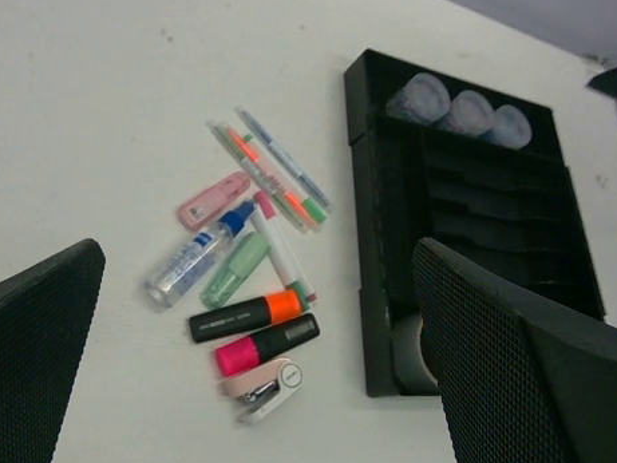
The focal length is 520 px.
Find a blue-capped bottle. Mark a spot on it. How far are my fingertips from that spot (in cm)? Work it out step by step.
Where the fingertips would meet: pixel (251, 279), depth ≈ 14.8 cm
Blue-capped bottle: pixel (210, 242), depth ≈ 47.0 cm
Forward = object depth − fingertip depth = 47.0 − 14.8 = 32.2 cm
Right of the fingertips ≈ -5.4 cm
Down from the fingertips ≈ 2.1 cm
Distance = √(forward² + right² + down²) = √(32.2² + (-5.4)² + 2.1²) = 32.7 cm
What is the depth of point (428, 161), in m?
0.650
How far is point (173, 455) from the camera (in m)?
0.417
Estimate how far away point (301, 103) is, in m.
0.612
